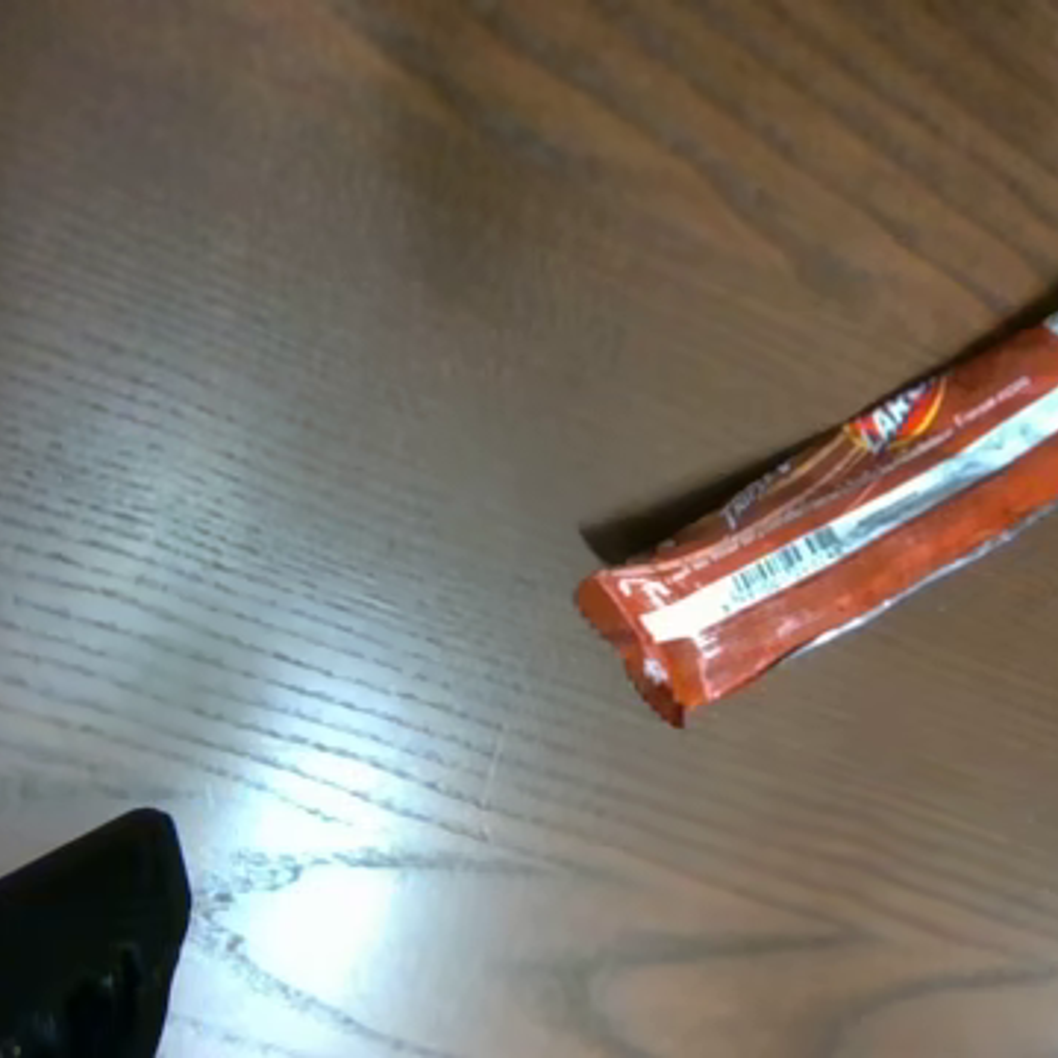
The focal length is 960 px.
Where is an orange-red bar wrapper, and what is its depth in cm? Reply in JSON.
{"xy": [891, 483], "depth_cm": 24.4}
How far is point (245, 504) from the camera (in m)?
0.230
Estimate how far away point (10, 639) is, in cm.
22.8
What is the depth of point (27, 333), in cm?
20.9
